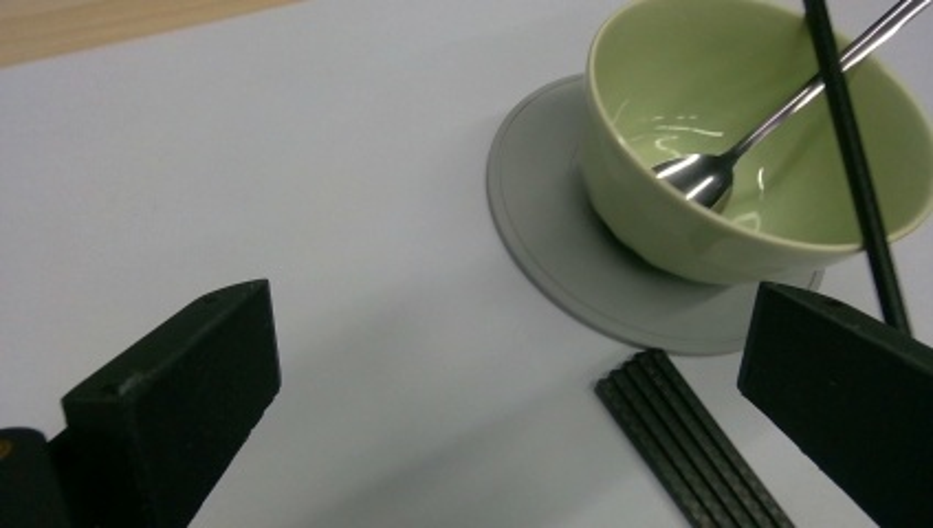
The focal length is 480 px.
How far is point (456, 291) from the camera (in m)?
0.20
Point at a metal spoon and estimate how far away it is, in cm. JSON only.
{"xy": [698, 172], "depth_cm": 19.3}
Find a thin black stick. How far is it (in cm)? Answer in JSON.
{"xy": [835, 95], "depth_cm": 16.3}
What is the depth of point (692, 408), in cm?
17.5
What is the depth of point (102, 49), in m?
0.24
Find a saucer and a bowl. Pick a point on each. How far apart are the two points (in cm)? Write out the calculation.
Saucer: pixel (656, 311), depth: about 19.4 cm
Bowl: pixel (698, 64), depth: about 21.0 cm
Offset across the image: about 11.0 cm
Depth offset = 21.0 - 19.4 = 1.6 cm
Total distance = sqrt(offset across the image^2 + depth offset^2) = sqrt(11.0^2 + 1.6^2) = 11.1 cm
